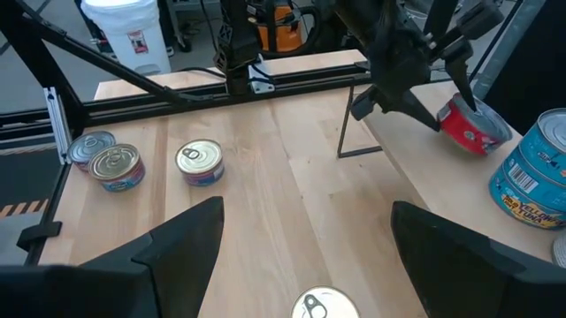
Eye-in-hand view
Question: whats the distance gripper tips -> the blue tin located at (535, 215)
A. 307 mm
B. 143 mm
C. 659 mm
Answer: A

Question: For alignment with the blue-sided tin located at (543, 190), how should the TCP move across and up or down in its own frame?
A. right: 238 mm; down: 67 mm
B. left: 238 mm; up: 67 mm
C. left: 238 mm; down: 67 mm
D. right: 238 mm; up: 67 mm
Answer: A

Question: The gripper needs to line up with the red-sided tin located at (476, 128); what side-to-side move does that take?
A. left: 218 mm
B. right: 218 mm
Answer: B

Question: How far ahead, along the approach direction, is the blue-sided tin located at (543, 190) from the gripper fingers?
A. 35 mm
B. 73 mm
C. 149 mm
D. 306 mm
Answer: C

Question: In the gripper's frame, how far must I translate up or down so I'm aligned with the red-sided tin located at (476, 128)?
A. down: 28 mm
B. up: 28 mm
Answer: A

